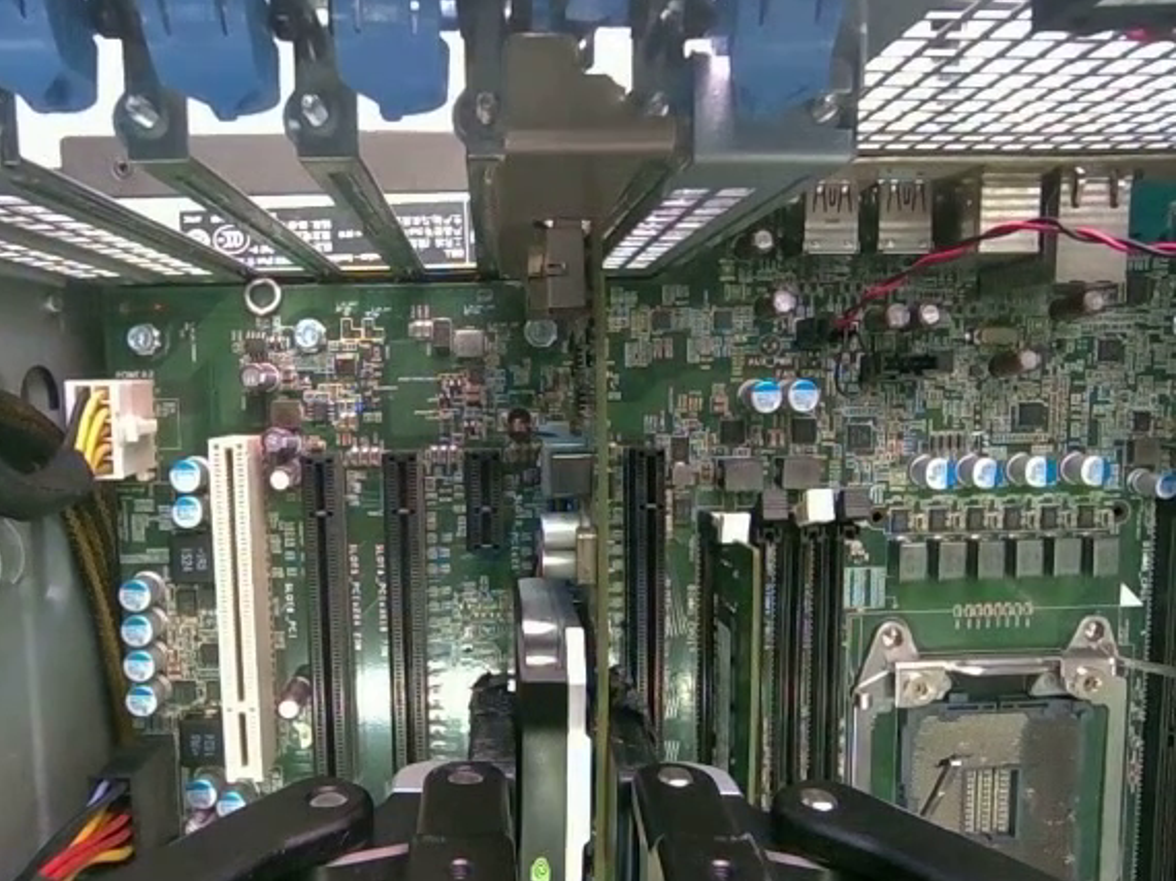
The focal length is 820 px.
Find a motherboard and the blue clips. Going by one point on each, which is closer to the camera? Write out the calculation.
Motherboard: at (1011, 370), depth ≈ 20.8 cm
Blue clips: at (197, 27), depth ≈ 8.1 cm
Comparison: 8.1 < 20.8
Closer to the camera: blue clips
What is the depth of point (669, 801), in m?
0.099
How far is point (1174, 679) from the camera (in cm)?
21.9
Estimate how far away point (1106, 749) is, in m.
0.221
